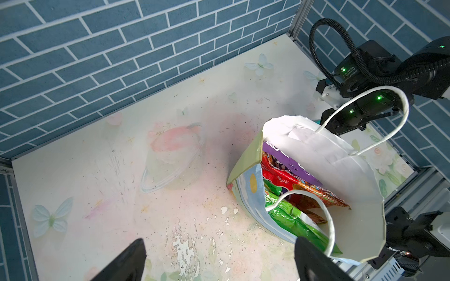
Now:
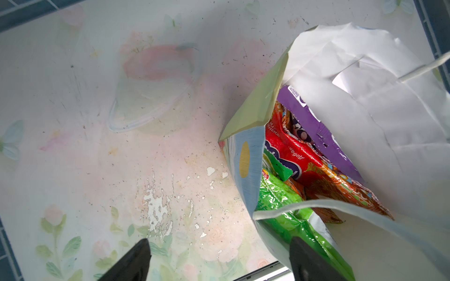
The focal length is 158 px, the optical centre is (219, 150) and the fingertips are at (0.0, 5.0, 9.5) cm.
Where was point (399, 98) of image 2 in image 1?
[321, 139]
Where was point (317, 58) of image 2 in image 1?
[276, 127]
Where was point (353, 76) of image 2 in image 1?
[297, 132]
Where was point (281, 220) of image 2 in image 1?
[283, 221]
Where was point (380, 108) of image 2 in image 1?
[316, 145]
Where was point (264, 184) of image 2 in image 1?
[267, 199]
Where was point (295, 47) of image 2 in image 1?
[264, 127]
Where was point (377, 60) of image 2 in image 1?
[303, 125]
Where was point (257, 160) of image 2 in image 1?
[260, 182]
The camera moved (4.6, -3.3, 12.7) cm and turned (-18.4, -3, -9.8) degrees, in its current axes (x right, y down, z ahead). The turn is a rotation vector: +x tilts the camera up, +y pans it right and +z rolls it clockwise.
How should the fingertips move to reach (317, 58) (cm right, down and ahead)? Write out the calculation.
In image 1: (276, 127)
Lens distortion: small
Without the rotation = (276, 127) rotated by (18.4, 3, 9.8) degrees = (300, 82)
Shift in y = 82 − 58 = 24 px
Pixels from centre = 82 − 150 = -68 px
Depth = (focal length × move down − pixels from centre × move ahead) ÷ shift = (158 × (-3.3) − (-68) × 12.7) ÷ 24 = (-521.4 − (-863.6)) ÷ 24 = 342.2 ÷ 24 = 14.3 cm
Right of the camera ≈ 8.9 cm
Down from the camera ≈ -7.9 cm
From the fingertips = (right, down, depth) − fingertips = (8.9, -7.9, 14.3) − (0.0, 5.0, 9.5) = (8.9, -12.9, 4.8) cm
Between the fingers? no
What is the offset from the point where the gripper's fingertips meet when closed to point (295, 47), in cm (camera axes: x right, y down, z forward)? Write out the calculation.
In image 1: (264, 127)
Lens distortion: small
Without the rotation = (264, 127) rotated by (18.4, 3, 9.8) degrees = (286, 80)
Shift in y = 80 − 47 = 33 px
Pixels from centre = 80 − 150 = -70 px
Depth = (focal length × move down − pixels from centre × move ahead) ÷ shift = (158 × (-3.3) − (-70) × 12.7) ÷ 33 = (-521.4 − (-889)) ÷ 33 = 367.6 ÷ 33 = 11.1 cm
Right of the camera ≈ 5.4 cm
Down from the camera ≈ -6.8 cm
From the fingertips = (right, down, depth) − fingertips = (5.4, -6.8, 11.1) − (0.0, 5.0, 9.5) = (5.4, -11.8, 1.6) cm
Between the fingers? no
